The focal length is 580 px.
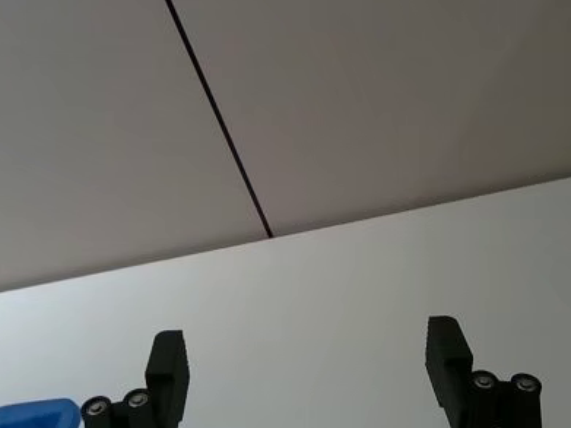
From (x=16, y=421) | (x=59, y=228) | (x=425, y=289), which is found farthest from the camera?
(x=59, y=228)

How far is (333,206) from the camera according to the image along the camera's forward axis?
0.509 meters

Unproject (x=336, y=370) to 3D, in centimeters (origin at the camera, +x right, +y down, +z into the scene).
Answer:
(3.6, 10.8, 40.1)

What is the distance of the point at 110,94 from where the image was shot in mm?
461

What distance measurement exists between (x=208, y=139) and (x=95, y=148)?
101 mm

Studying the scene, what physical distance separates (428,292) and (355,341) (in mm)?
66

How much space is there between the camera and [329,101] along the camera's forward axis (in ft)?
1.461

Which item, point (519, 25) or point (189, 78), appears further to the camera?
point (189, 78)

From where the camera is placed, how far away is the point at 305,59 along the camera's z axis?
0.426m

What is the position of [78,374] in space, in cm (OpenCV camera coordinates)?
(-17.0, 13.2, 47.6)

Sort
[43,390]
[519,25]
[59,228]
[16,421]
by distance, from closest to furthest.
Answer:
[16,421] < [519,25] < [43,390] < [59,228]

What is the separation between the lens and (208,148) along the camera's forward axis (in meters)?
0.484

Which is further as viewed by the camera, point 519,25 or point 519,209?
point 519,209

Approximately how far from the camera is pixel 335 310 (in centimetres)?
44.2

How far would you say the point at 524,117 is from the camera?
1.432 feet

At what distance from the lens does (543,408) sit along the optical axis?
0.334 meters

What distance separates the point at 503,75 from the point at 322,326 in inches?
9.01

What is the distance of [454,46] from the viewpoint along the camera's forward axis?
40.7 cm

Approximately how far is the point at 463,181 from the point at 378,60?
132 millimetres

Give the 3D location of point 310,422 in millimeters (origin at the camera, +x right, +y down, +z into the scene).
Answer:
(16, 135, 375)

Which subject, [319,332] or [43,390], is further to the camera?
[43,390]

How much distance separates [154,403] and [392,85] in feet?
1.113

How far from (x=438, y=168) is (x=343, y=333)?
0.159 meters
